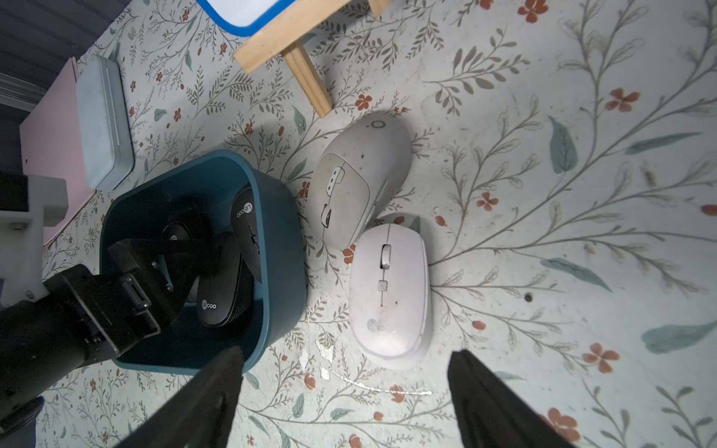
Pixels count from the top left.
Q: What planar move lines the claw up with the dark teal plastic storage box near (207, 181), no forward motion?
A: left 13.8cm and up 0.9cm
Q: Distance from the jaw tips to the dark teal plastic storage box along the approach axis?
A: 17.1cm
